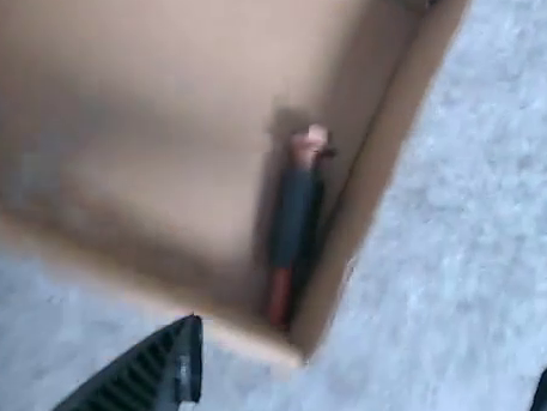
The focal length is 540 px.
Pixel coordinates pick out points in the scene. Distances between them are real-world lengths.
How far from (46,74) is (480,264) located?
183mm

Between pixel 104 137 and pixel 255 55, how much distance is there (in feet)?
0.215

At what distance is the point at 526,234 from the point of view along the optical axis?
0.722 ft

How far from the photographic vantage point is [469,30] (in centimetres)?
22.2

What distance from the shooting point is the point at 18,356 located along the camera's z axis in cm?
19.7

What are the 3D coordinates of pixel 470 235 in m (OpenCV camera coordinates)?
(0.078, 0.012, 0.218)

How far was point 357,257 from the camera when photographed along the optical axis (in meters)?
0.165

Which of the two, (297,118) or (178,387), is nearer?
(178,387)

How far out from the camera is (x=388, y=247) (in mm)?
214

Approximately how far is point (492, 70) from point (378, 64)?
0.152ft

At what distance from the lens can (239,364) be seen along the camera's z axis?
20.5 cm

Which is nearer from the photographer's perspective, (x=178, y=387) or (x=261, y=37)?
(x=178, y=387)

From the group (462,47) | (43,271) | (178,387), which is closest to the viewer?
(178,387)

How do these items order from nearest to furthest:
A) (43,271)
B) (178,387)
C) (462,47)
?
(178,387)
(43,271)
(462,47)

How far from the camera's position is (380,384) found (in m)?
0.211

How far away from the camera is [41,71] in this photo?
0.661ft

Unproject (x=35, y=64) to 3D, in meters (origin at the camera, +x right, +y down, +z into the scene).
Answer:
(-0.089, -0.053, 0.201)

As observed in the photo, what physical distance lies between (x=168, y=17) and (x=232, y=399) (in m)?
0.148

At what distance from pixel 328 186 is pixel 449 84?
6.4cm

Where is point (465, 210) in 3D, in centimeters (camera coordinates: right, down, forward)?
(7.6, 0.2, 21.8)

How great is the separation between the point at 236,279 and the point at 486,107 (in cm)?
12.0

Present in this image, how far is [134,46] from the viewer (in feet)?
0.675

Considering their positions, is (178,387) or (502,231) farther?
(502,231)
